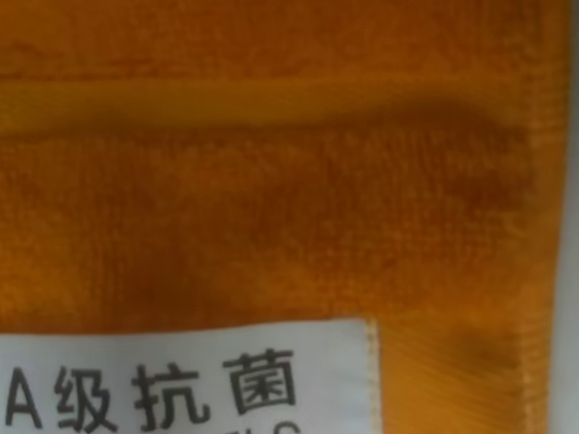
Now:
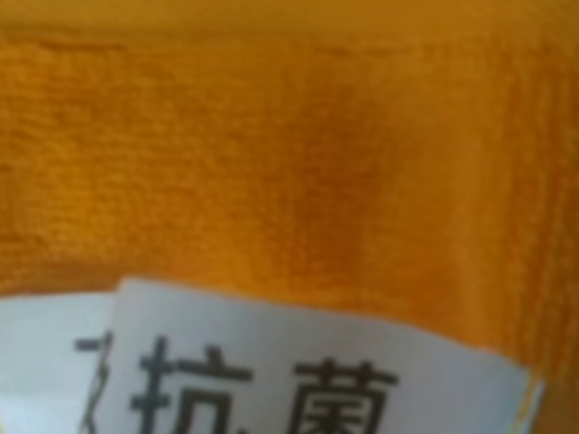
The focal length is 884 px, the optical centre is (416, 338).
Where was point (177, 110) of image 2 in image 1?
[17, 188]
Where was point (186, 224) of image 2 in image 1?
[34, 269]
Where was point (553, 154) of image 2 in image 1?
[284, 182]
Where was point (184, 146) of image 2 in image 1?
[26, 213]
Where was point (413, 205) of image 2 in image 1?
[200, 233]
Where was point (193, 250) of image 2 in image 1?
[43, 287]
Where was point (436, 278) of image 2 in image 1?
[222, 283]
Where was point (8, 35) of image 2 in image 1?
out of view
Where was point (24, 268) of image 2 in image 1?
out of view
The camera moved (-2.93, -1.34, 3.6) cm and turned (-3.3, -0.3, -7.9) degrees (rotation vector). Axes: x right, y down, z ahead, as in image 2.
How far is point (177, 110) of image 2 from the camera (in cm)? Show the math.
Match in image 1: (17, 188)
Lens distortion: small
With the camera's turn undone = (17, 188) rotated by (3.3, 0.3, 7.9) degrees = (45, 82)
Shift in x = 45 - 177 = -132 px
Pixels from centre = 45 - 416 = -371 px
Depth = (focal length * move right - pixels from centre * move ahead) / shift = (884 * (-2.93) - (-371) * 3.6) / (-132) = (-2590.12 - (-1335.6)) / (-132) = -1254.52 / (-132) = 9.5 cm
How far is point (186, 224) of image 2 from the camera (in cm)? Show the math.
Match in image 1: (34, 269)
Lens distortion: small
With the camera's turn undone = (34, 269) rotated by (3.3, 0.3, 7.9) degrees = (53, 166)
Shift in x = 53 - 186 = -133 px
Pixels from centre = 53 - 416 = -363 px
Depth = (focal length * move right - pixels from centre * move ahead) / shift = (884 * (-2.93) - (-363) * 3.6) / (-133) = (-2590.12 - (-1306.8)) / (-133) = -1283.32 / (-133) = 9.6 cm
